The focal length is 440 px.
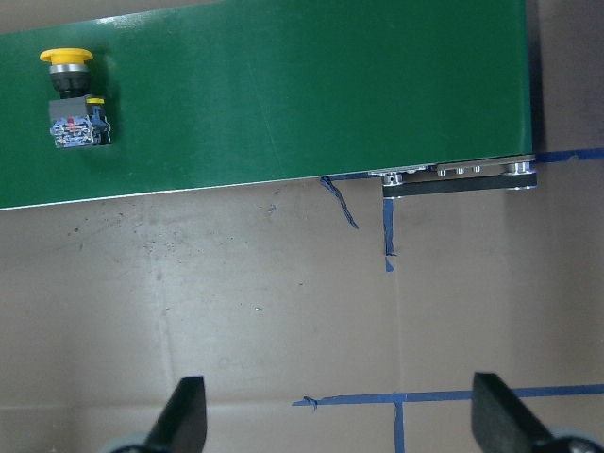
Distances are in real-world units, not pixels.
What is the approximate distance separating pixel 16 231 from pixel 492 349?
20.48 inches

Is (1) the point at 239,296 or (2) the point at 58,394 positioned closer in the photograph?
(1) the point at 239,296

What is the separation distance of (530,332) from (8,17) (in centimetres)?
62.2

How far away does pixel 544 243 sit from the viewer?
0.432 m

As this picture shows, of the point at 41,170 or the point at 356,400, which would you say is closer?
the point at 41,170

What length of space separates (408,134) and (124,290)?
1.098 feet

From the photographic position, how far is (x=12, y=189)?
1.297 feet

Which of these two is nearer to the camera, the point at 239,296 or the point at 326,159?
the point at 326,159

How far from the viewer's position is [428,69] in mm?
353

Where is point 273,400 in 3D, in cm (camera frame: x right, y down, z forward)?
(-3.4, 19.0, 47.9)

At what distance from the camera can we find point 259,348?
0.472 metres

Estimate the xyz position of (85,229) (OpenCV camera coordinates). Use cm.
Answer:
(-23.3, 0.3, 46.8)

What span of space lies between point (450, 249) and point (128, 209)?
1.096 feet

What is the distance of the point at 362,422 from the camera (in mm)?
474

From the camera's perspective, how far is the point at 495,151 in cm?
35.4

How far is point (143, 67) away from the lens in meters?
0.373

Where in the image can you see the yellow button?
(71, 94)

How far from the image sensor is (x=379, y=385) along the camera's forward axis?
1.530 feet
